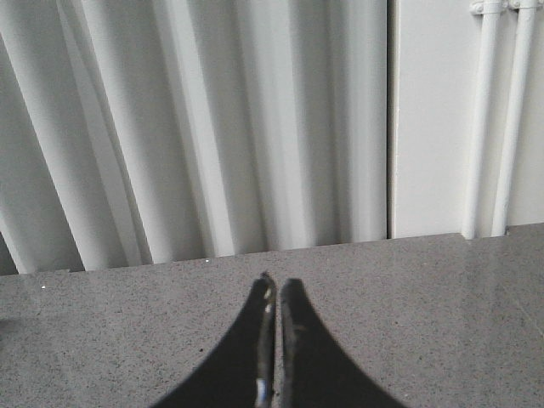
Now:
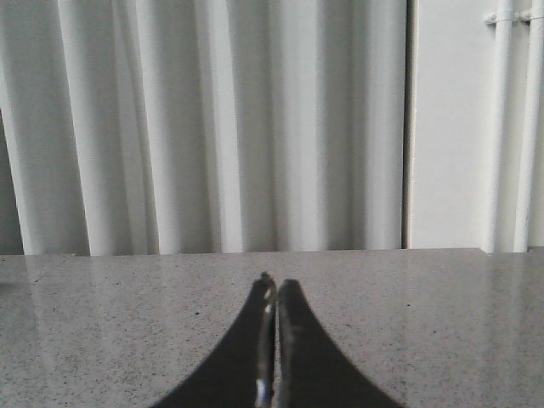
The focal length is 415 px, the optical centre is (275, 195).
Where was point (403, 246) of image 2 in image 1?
[388, 237]
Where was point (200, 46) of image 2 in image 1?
[164, 53]
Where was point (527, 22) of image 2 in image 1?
[516, 10]
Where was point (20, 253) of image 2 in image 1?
[14, 273]
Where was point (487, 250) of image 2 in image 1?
[467, 236]
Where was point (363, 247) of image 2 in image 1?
[350, 241]
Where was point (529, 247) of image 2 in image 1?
[507, 228]
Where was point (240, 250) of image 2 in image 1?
[232, 253]
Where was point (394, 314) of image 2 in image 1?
[385, 336]
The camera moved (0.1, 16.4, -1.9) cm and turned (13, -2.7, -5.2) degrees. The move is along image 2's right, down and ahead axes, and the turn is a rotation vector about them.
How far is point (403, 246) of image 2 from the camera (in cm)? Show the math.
Match in image 1: (388, 237)
Lens distortion: small
Corrected for the turn = (388, 237) rotated by (-13, 2.7, 5.2) degrees = (407, 349)
Parallax in y = 349 - 246 = 103 px
Pixels from centre = 349 - 195 = 154 px
Depth = (focal length · move down - pixels from centre · move ahead) / parallax = (415 · 16.4 - 154 · (-1.9)) / 103 = (6806 - (-292.6)) / 103 = 7098.6 / 103 = 68.9 cm
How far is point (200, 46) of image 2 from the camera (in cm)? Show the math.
Match in image 1: (164, 53)
Lens distortion: small
Corrected for the turn = (164, 53) rotated by (-13, 2.7, 5.2) degrees = (198, 145)
Parallax in y = 145 - 46 = 99 px
Pixels from centre = 145 - 195 = -50 px
Depth = (focal length · move down - pixels from centre · move ahead) / parallax = (415 · 16.4 - (-50) · (-1.9)) / 99 = (6806 - 95) / 99 = 6711 / 99 = 67.8 cm
